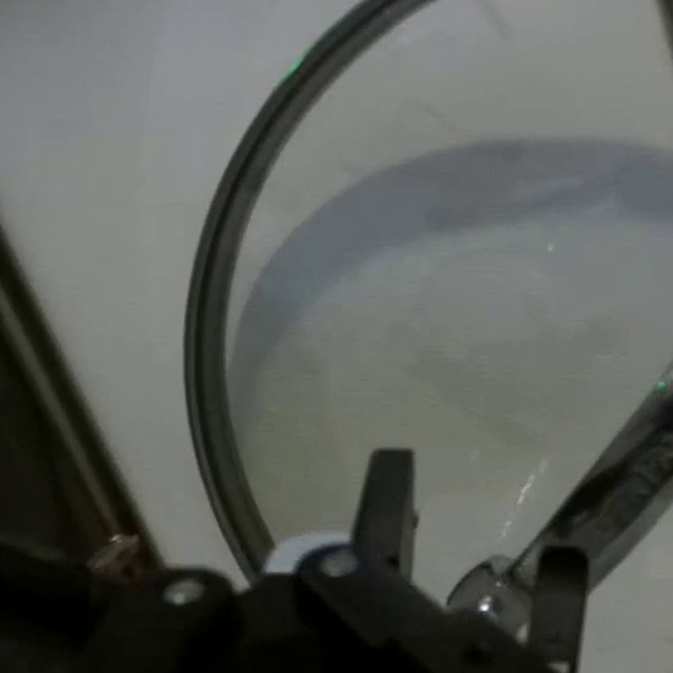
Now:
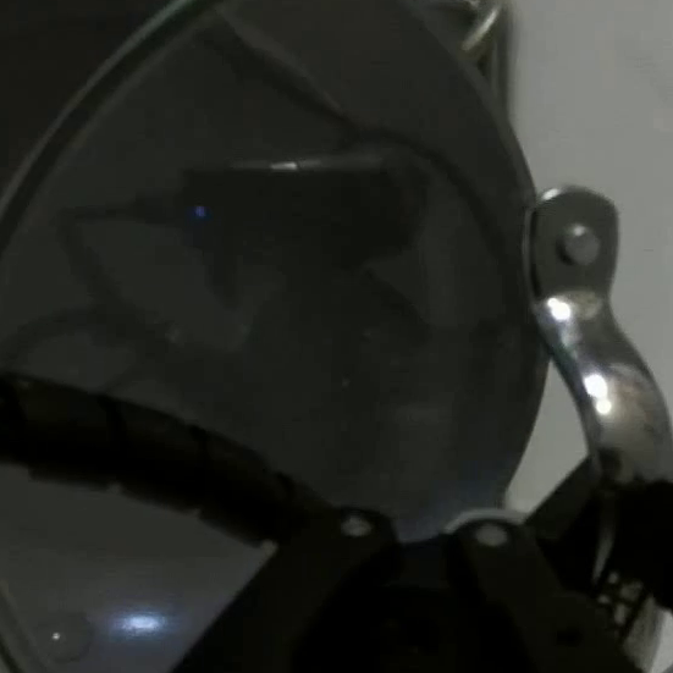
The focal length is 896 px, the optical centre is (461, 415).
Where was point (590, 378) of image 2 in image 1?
moved
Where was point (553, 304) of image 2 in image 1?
moved
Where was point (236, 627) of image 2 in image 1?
on the gripper
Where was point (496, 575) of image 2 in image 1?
on the gripper
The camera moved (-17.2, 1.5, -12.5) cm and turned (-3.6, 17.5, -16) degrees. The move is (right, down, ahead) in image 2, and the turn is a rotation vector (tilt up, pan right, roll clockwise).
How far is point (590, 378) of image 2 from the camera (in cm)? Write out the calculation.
Match in image 1: it moved, so can't triangulate
Estimated depth ≈ 15.0 cm
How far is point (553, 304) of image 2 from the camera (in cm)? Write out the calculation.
Match in image 1: it moved, so can't triangulate
Estimated depth ≈ 15.5 cm
